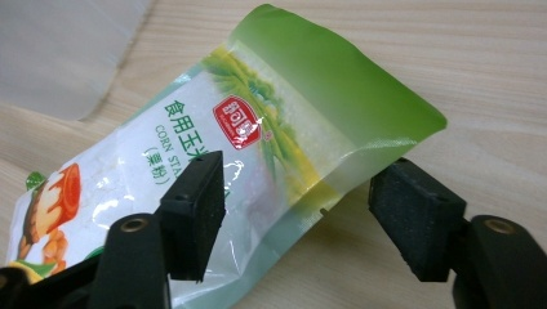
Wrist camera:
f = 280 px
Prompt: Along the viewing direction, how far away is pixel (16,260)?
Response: ~12.5 centimetres

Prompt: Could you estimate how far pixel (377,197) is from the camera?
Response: ~9.6 centimetres

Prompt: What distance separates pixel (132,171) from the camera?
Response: ~14.0 centimetres

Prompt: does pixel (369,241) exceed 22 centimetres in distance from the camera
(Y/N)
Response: N

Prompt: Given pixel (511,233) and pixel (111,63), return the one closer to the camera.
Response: pixel (511,233)

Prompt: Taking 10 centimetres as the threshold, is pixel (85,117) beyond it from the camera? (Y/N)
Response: Y

